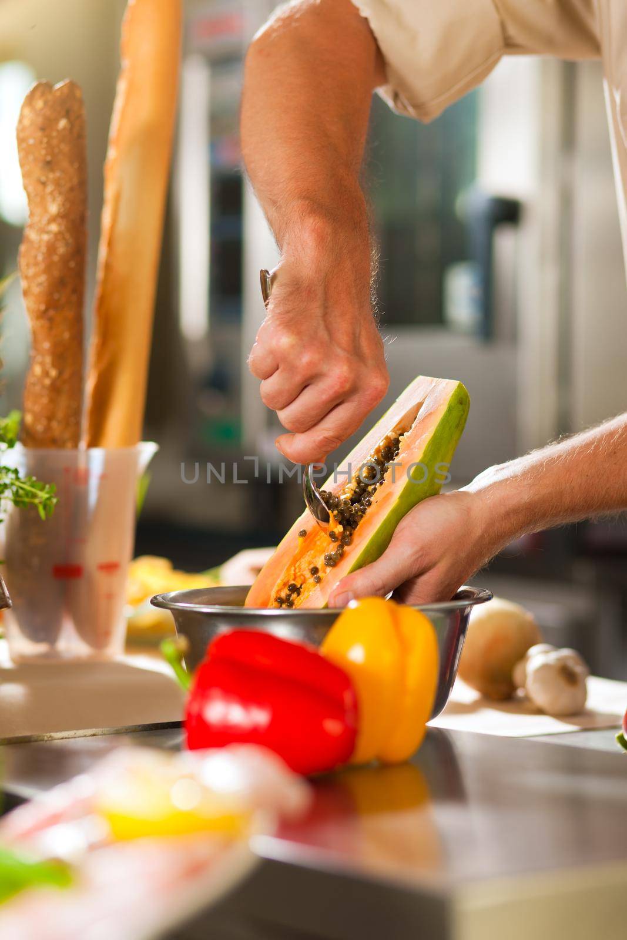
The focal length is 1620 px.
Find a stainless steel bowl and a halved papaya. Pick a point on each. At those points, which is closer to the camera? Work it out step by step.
Stainless steel bowl: pixel (305, 623), depth: about 95.6 cm
Halved papaya: pixel (368, 496), depth: about 111.6 cm
Depths: 95.6 < 111.6
Answer: stainless steel bowl
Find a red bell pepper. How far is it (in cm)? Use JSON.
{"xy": [274, 701], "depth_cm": 84.7}
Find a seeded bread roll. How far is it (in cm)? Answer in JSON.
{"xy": [53, 259], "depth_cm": 134.3}
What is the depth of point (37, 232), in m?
1.35
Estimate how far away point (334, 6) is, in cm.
142.2
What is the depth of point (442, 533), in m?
1.07
